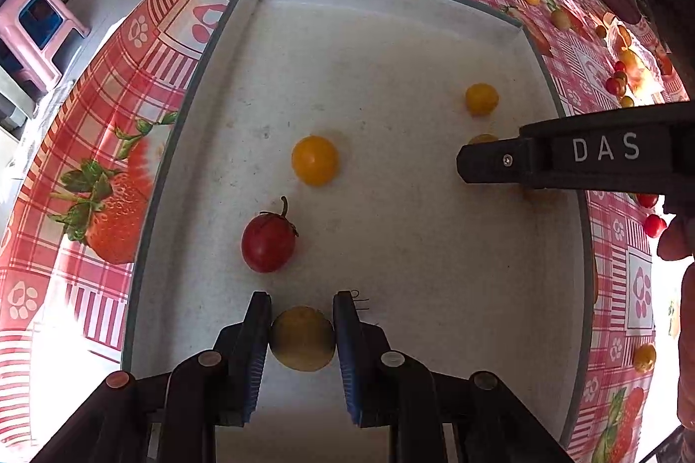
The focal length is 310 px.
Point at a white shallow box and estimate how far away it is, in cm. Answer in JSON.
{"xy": [472, 278], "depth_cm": 13.4}
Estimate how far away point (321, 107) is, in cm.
15.8
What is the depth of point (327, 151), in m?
0.13
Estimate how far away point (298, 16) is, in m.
0.18
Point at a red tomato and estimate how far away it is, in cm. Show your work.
Position in the image: (270, 235)
Edge pixels: (244, 259), (291, 224)
Apparent span = √((291 - 244)² + (259 - 224)²) = 59 px
Real span ≈ 2.4 cm
Depth = focal length × real span / apparent span = 310 × 2.4 / 59 = 12.6 cm
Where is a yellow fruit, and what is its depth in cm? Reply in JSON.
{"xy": [480, 96], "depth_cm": 14.9}
